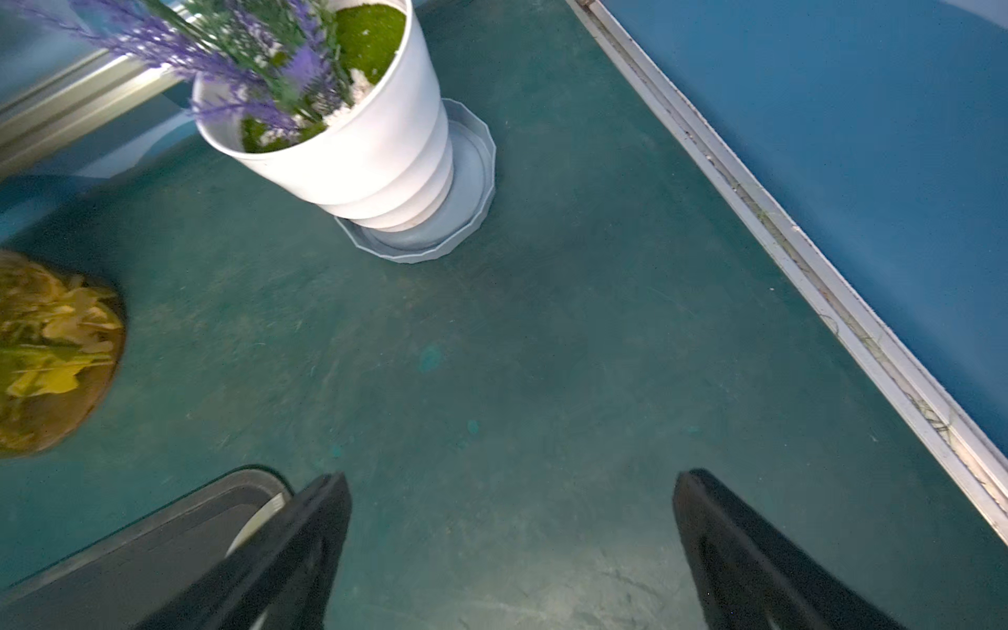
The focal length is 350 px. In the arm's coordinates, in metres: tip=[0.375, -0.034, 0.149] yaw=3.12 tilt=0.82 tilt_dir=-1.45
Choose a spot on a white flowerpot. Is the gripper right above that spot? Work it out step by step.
White flowerpot: at (376, 146)
Spot straight below the gripper: (537, 469)
Gap right in the image: about -0.074 m
Gap up in the image: about 0.151 m
Image right, in the arm's axes = (cos(yaw), sin(yaw)) = (cos(3.12), sin(3.12)) = (-1.000, 0.022)
Image up, in the arm's axes = (-sin(yaw), cos(yaw)) = (-0.022, -1.000)
Move = gap right * image right + gap up * image up = -0.074 * (-1.000, 0.022) + 0.151 * (-0.022, -1.000) = (0.071, -0.153) m
Target = tip + move = (0.375, -0.034) + (0.071, -0.153) = (0.446, -0.187) m
Distance to move = sqrt(0.071^2 + (-0.153)^2) = 0.169 m
Lined up (within 0.02 m)? 0.169 >= 0.02, so no
